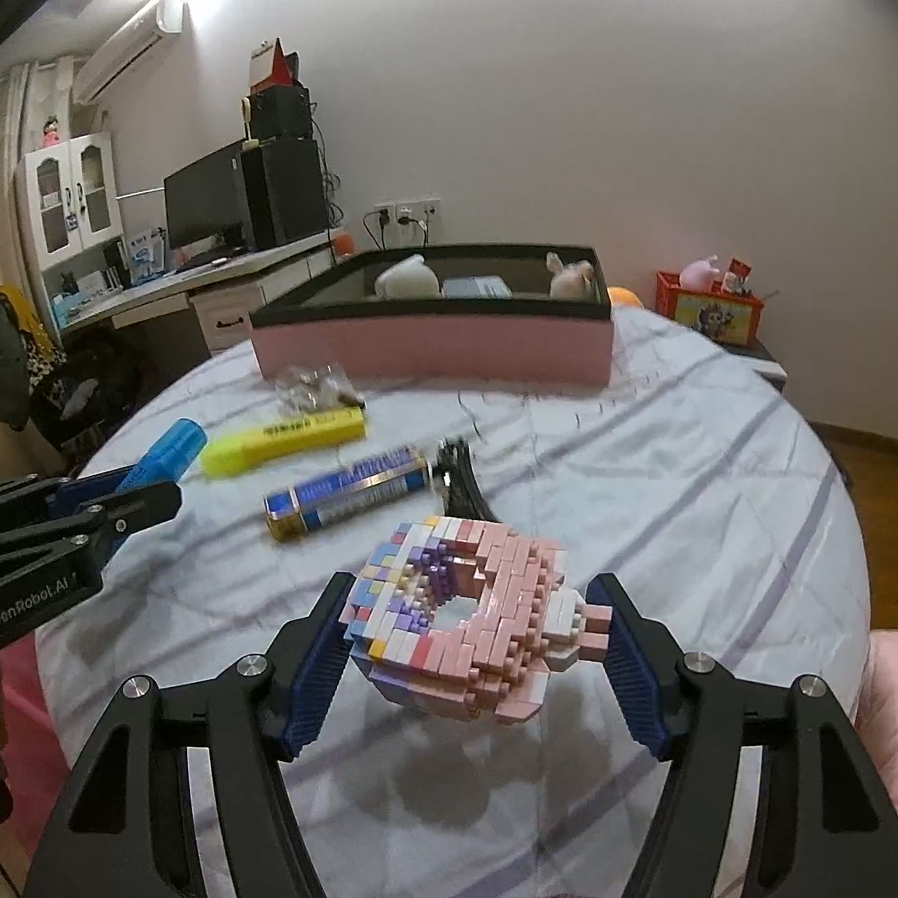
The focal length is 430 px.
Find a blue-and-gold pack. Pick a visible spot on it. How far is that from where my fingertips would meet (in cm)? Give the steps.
Where the fingertips would meet: at (474, 591), depth: about 12.9 cm
Blue-and-gold pack: at (349, 490), depth: about 18.4 cm
Ahead = object depth - fingertip depth = 18.4 - 12.9 = 5.5 cm
Right of the fingertips: about -5.5 cm
Down from the fingertips: about -2.9 cm
Distance = sqrt(ahead^2 + right^2 + down^2) = sqrt(5.5^2 + (-5.5)^2 + (-2.9)^2) = 8.3 cm
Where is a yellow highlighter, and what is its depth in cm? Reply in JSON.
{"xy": [287, 438], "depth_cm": 22.2}
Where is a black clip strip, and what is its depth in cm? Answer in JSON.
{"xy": [463, 476], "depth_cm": 19.2}
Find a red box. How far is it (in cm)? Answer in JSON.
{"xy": [708, 311], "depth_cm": 103.2}
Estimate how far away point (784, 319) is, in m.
1.132
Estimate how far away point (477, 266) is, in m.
0.439
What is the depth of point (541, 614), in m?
0.088
